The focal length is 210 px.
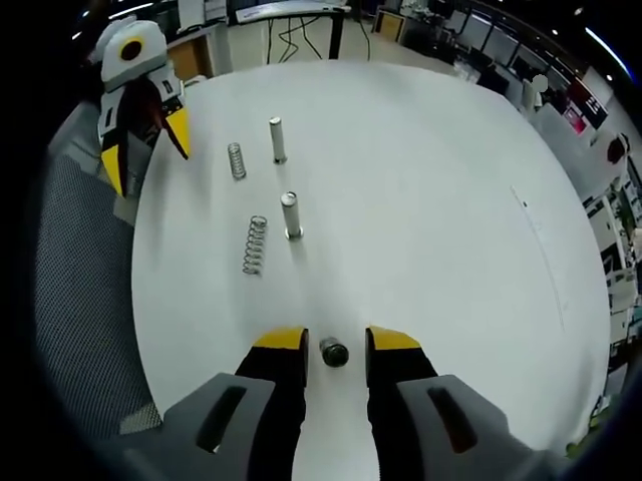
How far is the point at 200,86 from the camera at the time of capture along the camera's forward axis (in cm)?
32.5

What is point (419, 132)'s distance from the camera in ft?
0.94

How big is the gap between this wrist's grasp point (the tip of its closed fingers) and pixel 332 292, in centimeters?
5.5

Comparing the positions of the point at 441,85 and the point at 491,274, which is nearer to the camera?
the point at 491,274

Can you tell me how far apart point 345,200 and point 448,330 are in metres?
0.17

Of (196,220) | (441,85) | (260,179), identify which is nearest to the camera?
(196,220)

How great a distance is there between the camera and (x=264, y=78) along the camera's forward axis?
33.2 centimetres

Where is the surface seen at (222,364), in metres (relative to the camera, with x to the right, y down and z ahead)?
(-0.091, 0.108, 0.142)

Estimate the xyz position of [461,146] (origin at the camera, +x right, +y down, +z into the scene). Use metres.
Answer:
(0.230, -0.158, 0.292)

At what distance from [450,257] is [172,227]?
306 millimetres

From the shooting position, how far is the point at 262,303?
0.17 m

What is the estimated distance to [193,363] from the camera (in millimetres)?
137

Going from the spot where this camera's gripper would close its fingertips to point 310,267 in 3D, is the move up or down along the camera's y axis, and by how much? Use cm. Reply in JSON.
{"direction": "up", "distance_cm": 3.7}

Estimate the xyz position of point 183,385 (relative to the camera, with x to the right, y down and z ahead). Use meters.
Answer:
(-0.134, 0.136, 0.125)

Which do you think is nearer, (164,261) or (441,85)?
(164,261)

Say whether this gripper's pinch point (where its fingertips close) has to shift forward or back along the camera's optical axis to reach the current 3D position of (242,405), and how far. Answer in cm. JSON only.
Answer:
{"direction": "back", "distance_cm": 7.9}

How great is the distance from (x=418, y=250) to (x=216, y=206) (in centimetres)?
21.5

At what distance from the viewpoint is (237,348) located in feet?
0.49

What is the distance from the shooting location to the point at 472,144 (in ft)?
0.99

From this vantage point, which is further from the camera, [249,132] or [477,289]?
[249,132]

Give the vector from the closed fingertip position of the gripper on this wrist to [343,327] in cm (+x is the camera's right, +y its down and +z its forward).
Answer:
(0.8, 1.2, 4.1)

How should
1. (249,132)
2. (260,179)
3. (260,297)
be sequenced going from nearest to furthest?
(260,297) → (260,179) → (249,132)

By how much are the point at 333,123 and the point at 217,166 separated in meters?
0.17

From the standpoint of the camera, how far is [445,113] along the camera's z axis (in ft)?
1.10

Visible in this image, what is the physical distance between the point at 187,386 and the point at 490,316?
1.044ft

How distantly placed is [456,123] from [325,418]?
50.2cm

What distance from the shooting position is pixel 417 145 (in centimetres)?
27.2
